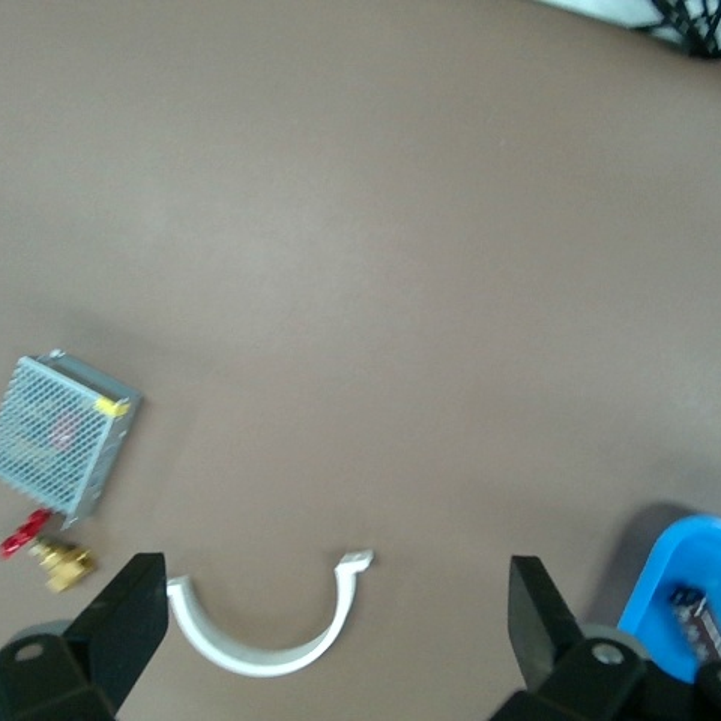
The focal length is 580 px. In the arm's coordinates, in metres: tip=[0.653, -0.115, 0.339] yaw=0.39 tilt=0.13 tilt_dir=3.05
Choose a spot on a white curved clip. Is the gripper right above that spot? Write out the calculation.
White curved clip: at (265, 661)
Spot straight below the gripper: (410, 428)
Offset right in the picture ~ -0.132 m
Offset up in the picture ~ -0.207 m
Picture right, in the arm's axes = (cos(yaw), sin(yaw)) = (cos(0.39), sin(0.39)) = (0.925, 0.380)
Picture up, in the arm's axes = (-sin(yaw), cos(yaw)) = (-0.380, 0.925)
Move = offset right * picture right + offset up * picture up = -0.132 * (0.925, 0.380) + (-0.207) * (-0.380, 0.925) = (-0.043, -0.242) m
New position = tip + move = (0.653, -0.115) + (-0.043, -0.242) = (0.610, -0.357) m
Length of the move = sqrt((-0.043)**2 + (-0.242)**2) = 0.246 m
Lined up (within 0.02 m)? 0.246 >= 0.02, so no
